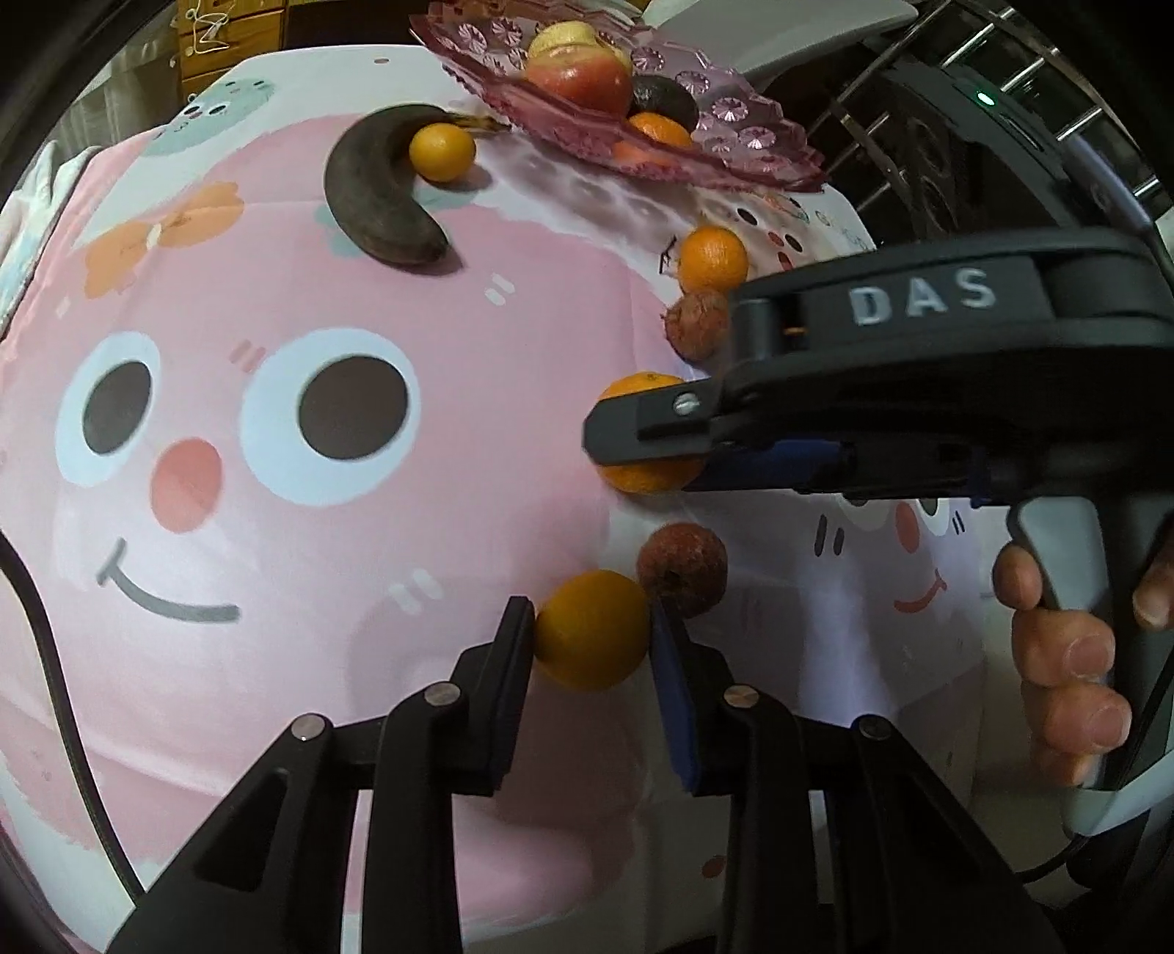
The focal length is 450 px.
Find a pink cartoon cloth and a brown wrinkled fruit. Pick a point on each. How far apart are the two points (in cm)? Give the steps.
Pink cartoon cloth: pixel (308, 514), depth ≈ 12.7 cm
Brown wrinkled fruit: pixel (682, 569), depth ≈ 14.2 cm
Offset in the image plane ≈ 12.2 cm
Depth offset = 14.2 - 12.7 = 1.5 cm
Distance = √(offset in the image plane² + depth offset²) = √(12.2² + 1.5²) = 12.3 cm
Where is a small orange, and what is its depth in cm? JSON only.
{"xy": [591, 630], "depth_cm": 11.6}
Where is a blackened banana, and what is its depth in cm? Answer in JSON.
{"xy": [381, 198], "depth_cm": 14.0}
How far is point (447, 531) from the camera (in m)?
0.14
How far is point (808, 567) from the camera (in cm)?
19.3
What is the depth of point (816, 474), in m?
0.13
